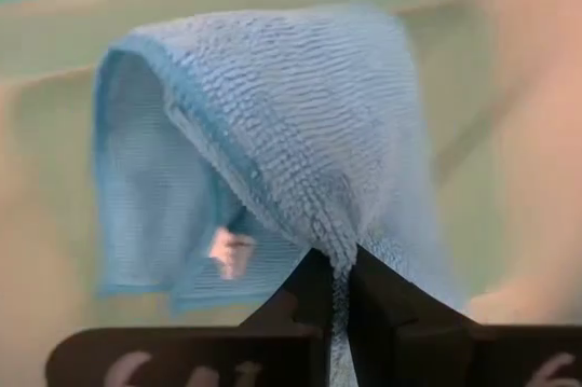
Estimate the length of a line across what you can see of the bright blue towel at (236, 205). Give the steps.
True size: about 16.6 cm
Endpoints: (100, 221), (430, 183)
Size in the image = sqrt((430 - 100)^2 + (221 - 183)^2) = 332 px
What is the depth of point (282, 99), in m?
0.099
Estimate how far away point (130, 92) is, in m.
0.136
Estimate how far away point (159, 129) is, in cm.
14.4
